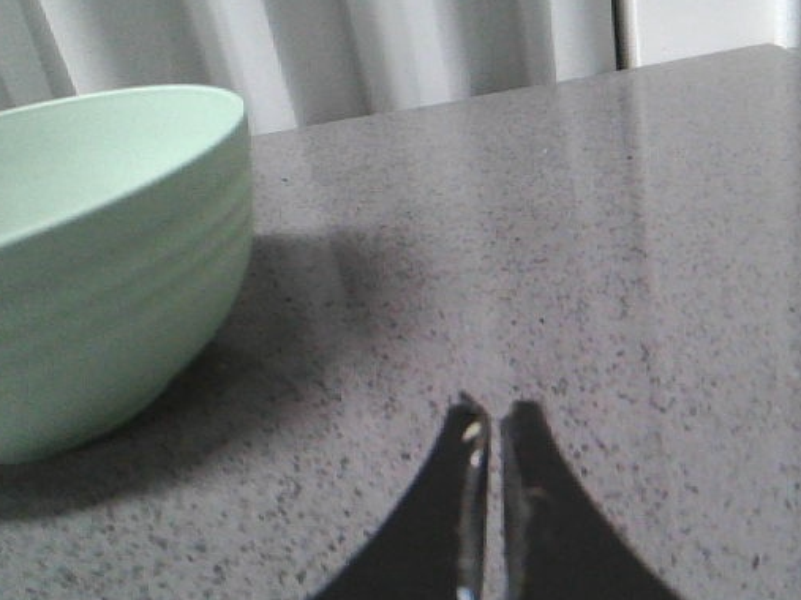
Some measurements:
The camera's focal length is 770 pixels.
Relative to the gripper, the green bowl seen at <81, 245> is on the left.
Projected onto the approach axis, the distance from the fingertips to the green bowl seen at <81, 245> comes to 107 mm.
